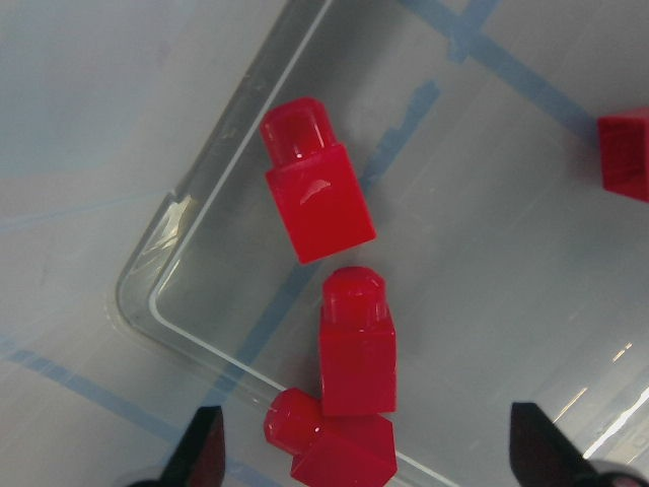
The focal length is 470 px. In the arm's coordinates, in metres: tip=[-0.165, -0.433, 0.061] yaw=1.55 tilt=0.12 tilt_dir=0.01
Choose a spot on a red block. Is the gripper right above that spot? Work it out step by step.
Red block: pixel (357, 341)
Where the gripper would land: (357, 365)
Gap right in the image ≈ 0.001 m
Gap up in the image ≈ 0.011 m
Image right, in the arm's axes = (cos(yaw), sin(yaw)) = (cos(1.55), sin(1.55)) = (0.021, 1.000)
Image up, in the arm's axes = (-sin(yaw), cos(yaw)) = (-1.000, 0.021)
Move = gap right × image right + gap up × image up = 0.001 × (0.021, 1.000) + 0.011 × (-1.000, 0.021) = (-0.011, 0.001) m
Goal = tip + move = (-0.165, -0.433) + (-0.011, 0.001) = (-0.176, -0.432) m
Length of the move = √((-0.011)² + 0.001²) = 0.011 m
Lined up (within 0.02 m)? 0.011 < 0.02, so yes
